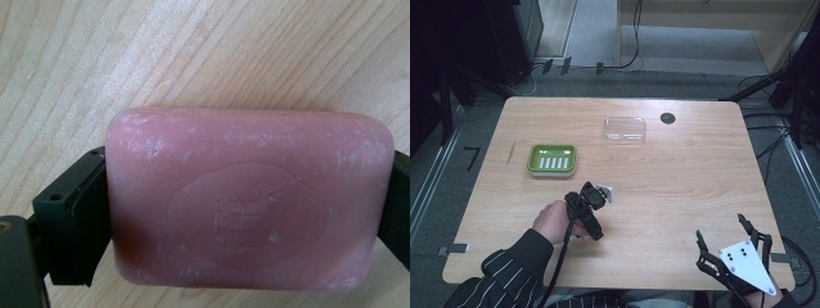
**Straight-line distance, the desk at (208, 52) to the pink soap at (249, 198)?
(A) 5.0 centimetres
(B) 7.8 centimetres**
(A)

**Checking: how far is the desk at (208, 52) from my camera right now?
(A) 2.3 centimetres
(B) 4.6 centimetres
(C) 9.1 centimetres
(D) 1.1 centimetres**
(C)

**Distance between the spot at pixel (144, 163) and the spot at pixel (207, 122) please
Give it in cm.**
1.9 centimetres

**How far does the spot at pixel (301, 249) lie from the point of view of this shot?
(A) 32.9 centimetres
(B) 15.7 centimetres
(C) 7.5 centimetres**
(C)

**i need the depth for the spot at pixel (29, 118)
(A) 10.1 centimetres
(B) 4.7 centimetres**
(A)

